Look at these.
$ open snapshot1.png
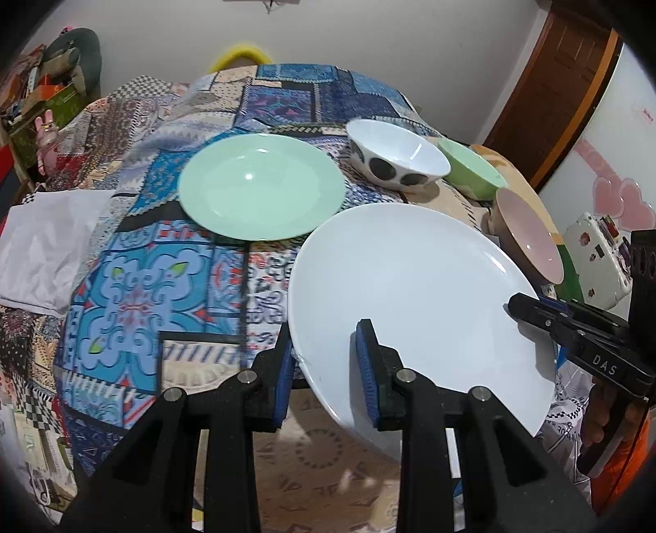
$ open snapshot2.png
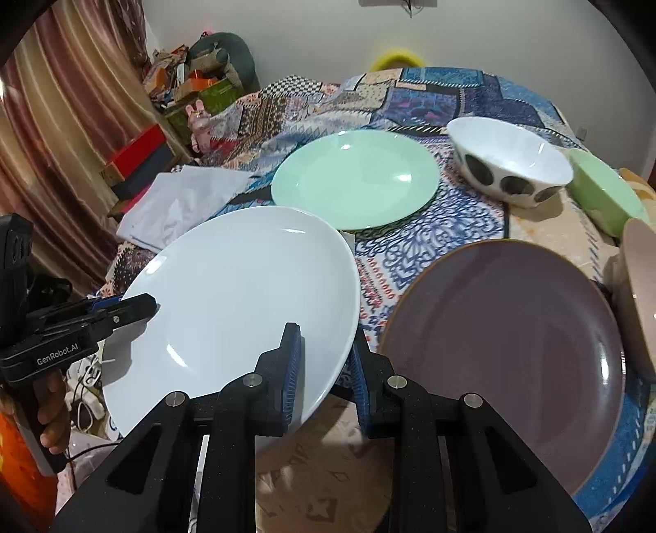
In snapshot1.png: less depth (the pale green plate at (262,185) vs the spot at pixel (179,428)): spot at pixel (179,428)
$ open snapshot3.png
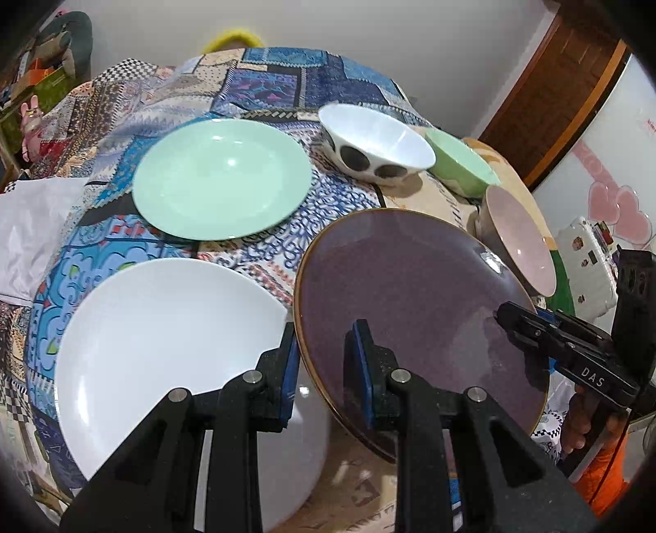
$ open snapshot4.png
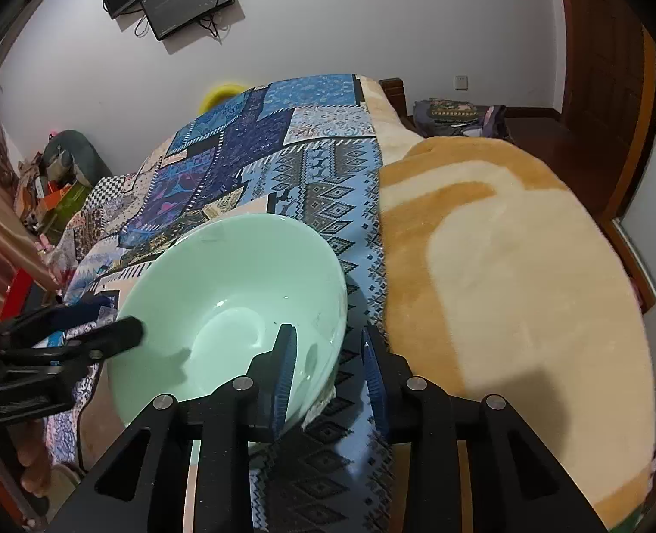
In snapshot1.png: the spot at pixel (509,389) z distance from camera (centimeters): 11.7
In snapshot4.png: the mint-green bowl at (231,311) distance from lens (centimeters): 17.2
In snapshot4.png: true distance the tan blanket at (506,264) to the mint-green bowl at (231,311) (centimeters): 16.8
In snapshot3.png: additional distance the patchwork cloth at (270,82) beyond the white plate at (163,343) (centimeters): 38.3
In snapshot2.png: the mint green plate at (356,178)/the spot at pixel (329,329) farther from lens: mint green plate at (356,178)
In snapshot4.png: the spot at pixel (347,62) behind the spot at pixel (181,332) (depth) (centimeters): 85.9
